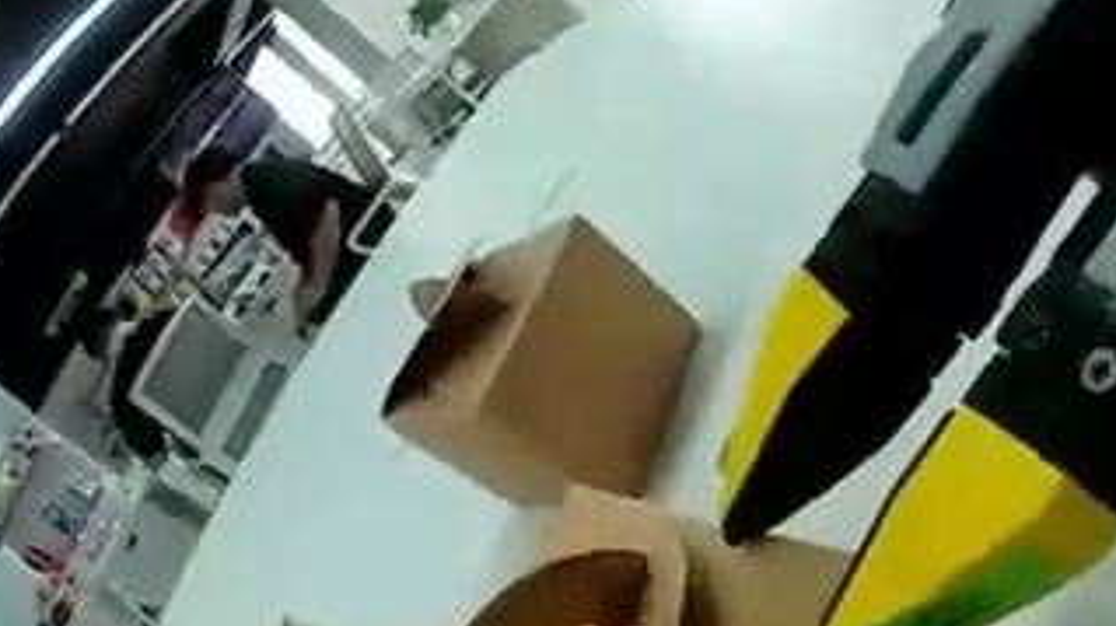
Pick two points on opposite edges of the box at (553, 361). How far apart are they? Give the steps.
True size ~ 11.0 cm
Edge pixels: (427, 319), (672, 401)
Size in the image = sqrt((672 - 427)**2 + (401 - 319)**2) = 258 px
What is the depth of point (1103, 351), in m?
0.078
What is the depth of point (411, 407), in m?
0.300
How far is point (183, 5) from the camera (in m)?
4.056
